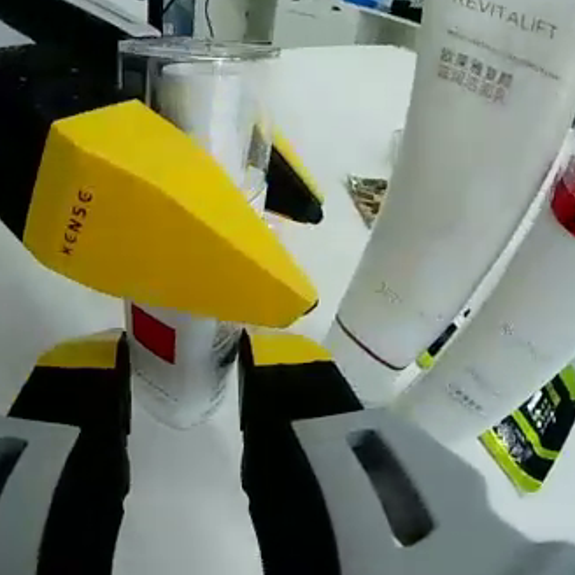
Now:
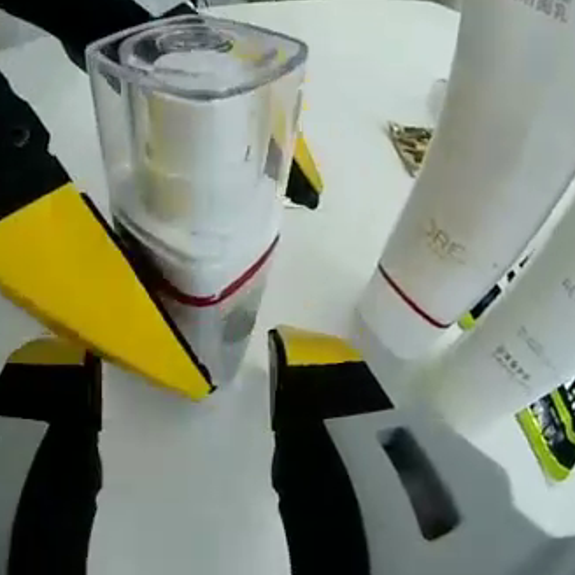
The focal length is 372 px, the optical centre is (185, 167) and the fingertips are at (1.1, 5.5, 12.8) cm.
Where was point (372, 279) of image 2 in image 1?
[331, 329]
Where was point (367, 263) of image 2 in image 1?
[326, 316]
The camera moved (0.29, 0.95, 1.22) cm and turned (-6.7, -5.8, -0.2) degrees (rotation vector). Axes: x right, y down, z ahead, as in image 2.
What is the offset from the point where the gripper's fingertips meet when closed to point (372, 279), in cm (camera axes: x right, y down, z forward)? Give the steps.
In image 1: (331, 329)
Lens distortion: too large to triangulate
Depth ≈ 13.3 cm
Right of the camera ≈ 7.6 cm
Down from the camera ≈ 4.6 cm
From the fingertips = (right, down, depth) - fingertips = (7.6, 4.6, 13.3) - (1.1, 5.5, 12.8) = (6.5, -0.9, 0.5) cm
Would the fingertips close on that exact spot? no
